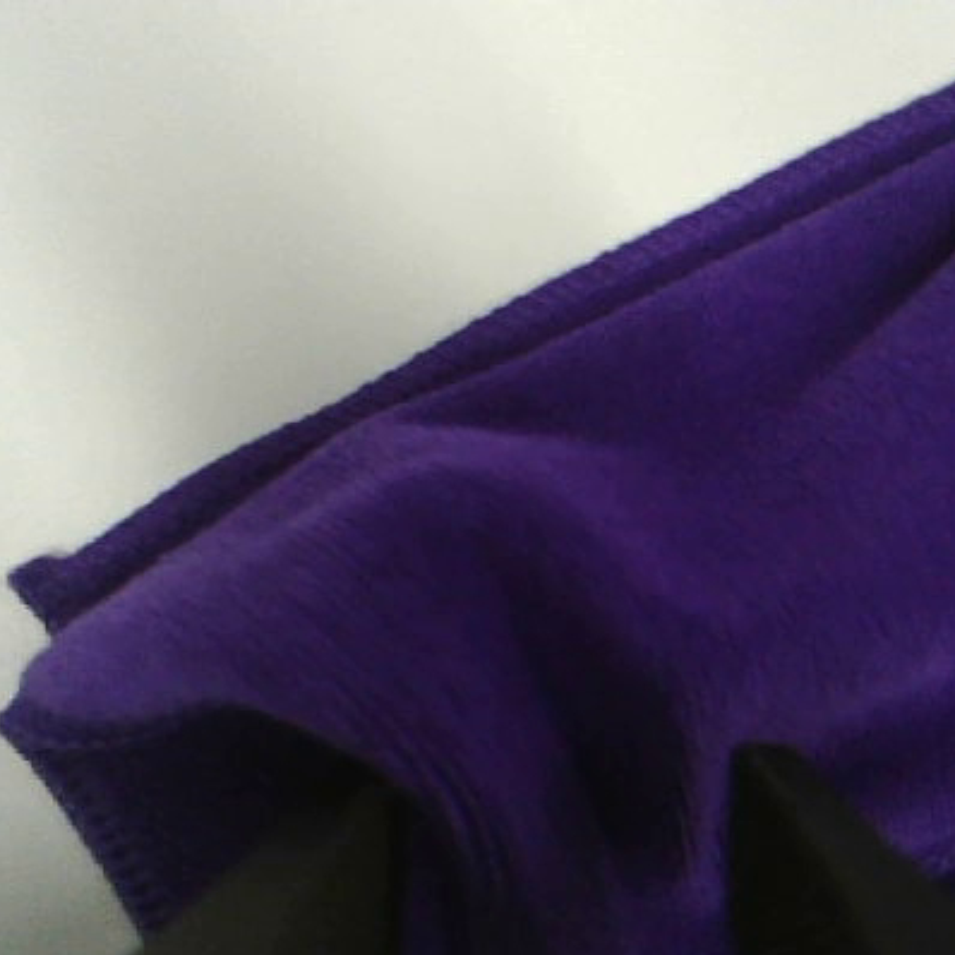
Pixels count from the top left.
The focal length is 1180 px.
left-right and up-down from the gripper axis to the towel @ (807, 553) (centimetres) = right by 3.0, then up by 1.8
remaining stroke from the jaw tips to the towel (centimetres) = 3.0
